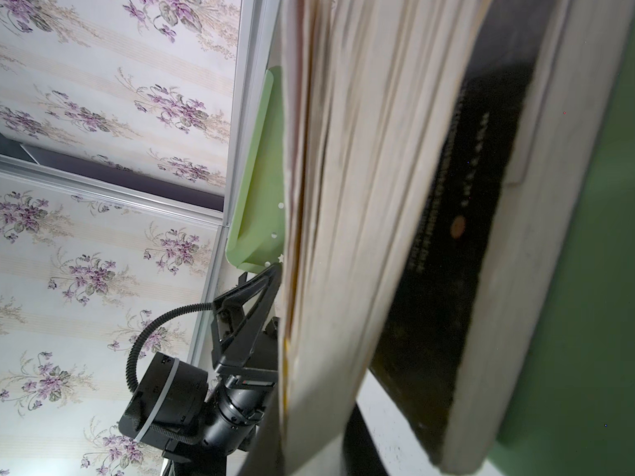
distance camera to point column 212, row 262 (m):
0.763
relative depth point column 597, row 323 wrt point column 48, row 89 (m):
-0.413
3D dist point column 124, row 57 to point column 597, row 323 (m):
0.539
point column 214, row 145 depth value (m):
0.570
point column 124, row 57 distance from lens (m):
0.388
